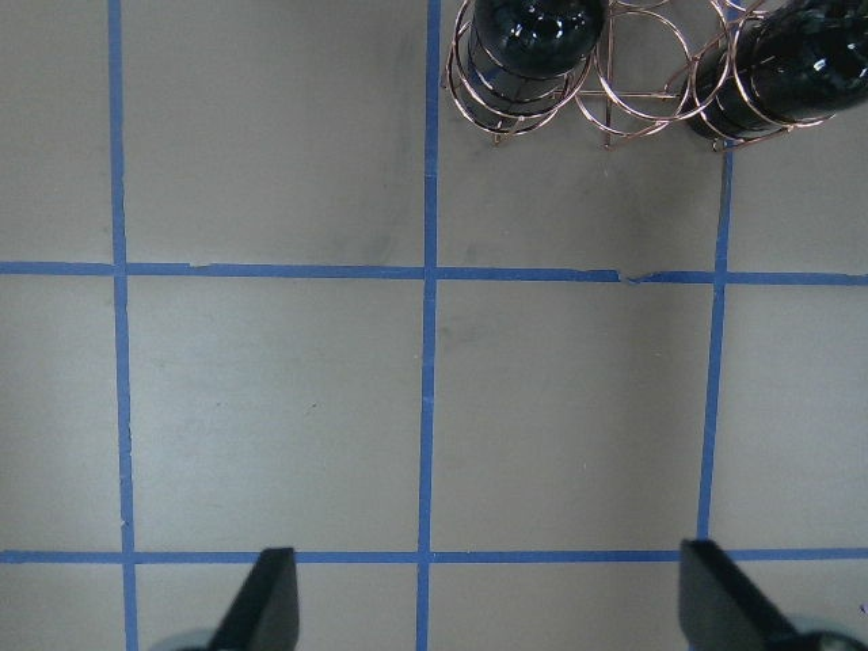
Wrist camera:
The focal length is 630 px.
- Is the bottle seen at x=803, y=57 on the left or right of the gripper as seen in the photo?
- right
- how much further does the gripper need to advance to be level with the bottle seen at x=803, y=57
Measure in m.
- 0.216 metres
